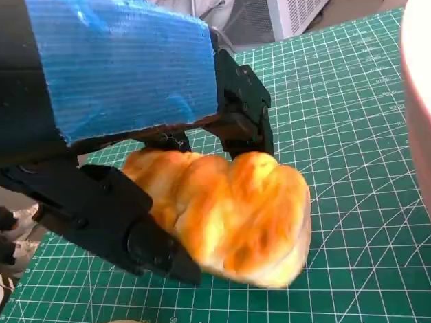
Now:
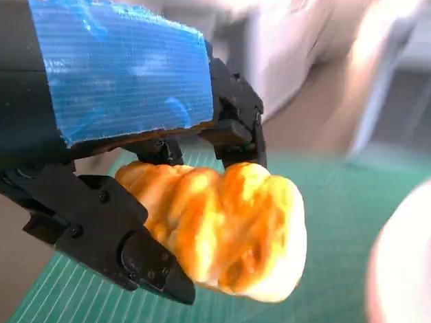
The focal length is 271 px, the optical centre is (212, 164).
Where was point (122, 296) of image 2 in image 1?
hidden
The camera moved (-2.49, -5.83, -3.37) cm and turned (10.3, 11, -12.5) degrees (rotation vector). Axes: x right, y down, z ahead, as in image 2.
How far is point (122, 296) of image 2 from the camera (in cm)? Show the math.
In image 1: hidden, so can't triangulate
Depth by eye ≈ 32.5 cm
